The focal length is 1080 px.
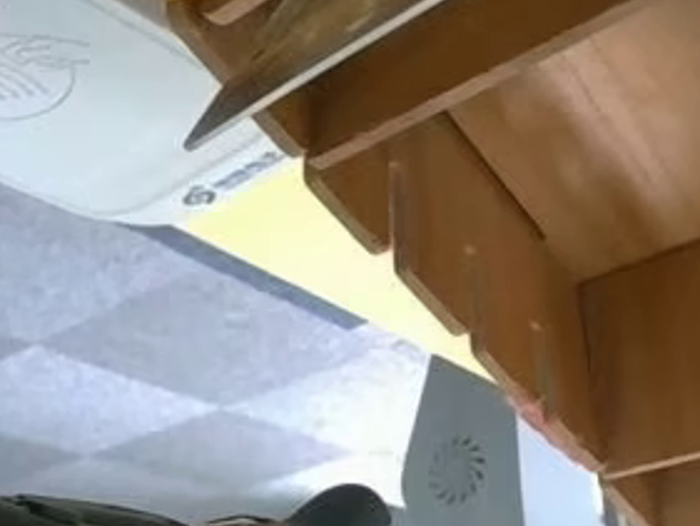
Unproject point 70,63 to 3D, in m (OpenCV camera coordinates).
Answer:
(-0.061, -0.044, 0.254)

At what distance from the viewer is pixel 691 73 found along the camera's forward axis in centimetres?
21.7

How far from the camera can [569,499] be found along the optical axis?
4.671 ft

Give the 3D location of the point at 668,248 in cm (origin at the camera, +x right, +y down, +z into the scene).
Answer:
(7.6, -0.4, 25.0)

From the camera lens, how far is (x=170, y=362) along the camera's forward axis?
242.4cm

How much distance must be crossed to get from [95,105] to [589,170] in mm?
118

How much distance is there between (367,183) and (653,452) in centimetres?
8.9

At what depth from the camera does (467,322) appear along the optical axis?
21.8 cm

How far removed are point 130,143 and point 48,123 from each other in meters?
0.020

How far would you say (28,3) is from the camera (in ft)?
0.782

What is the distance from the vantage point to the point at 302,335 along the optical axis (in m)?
2.298

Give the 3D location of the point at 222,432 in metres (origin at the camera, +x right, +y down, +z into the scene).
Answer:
(-0.318, 0.441, 2.832)

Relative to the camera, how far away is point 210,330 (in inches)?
89.78

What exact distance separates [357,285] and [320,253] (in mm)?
30

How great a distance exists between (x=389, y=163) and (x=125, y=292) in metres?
1.954

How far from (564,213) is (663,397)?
4.9 cm

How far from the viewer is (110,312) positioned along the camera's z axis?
2.197m

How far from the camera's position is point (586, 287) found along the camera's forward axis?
26.3cm
